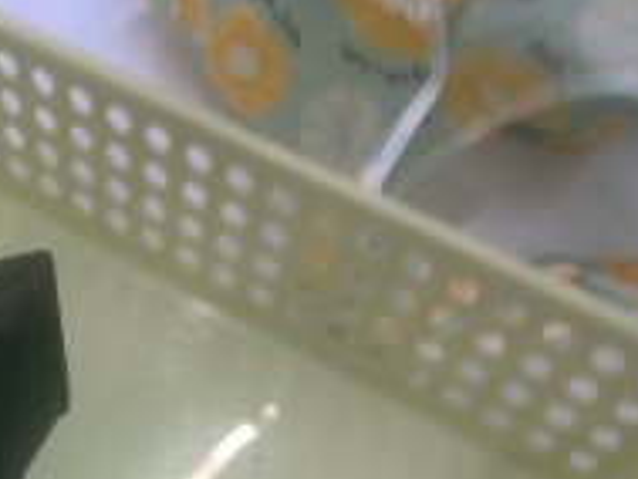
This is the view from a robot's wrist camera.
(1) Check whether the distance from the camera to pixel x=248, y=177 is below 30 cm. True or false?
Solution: true
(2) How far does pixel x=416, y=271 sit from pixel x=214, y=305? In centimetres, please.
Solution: about 8.4 cm
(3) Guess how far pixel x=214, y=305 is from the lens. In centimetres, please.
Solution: about 27.0 cm
